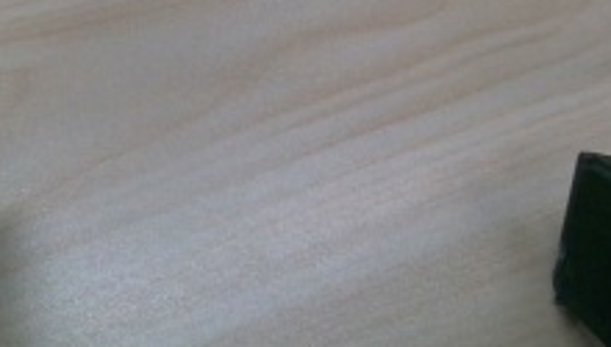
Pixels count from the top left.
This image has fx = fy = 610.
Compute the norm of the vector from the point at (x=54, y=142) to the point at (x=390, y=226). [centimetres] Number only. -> 6.2
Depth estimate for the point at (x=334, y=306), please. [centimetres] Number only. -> 10.1
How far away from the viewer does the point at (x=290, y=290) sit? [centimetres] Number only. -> 10.1
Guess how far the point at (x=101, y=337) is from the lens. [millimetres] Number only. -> 93
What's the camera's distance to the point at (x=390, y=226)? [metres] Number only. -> 0.108
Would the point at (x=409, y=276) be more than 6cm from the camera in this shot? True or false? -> True
